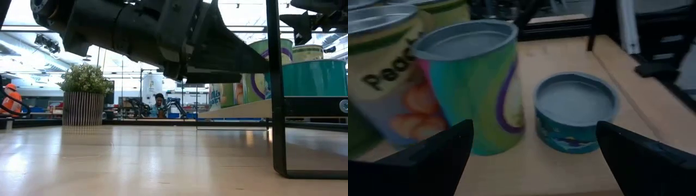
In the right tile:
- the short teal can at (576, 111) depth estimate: 12.8 centimetres
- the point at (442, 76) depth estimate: 9.6 centimetres
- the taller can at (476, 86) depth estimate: 10.0 centimetres
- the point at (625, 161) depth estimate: 8.4 centimetres
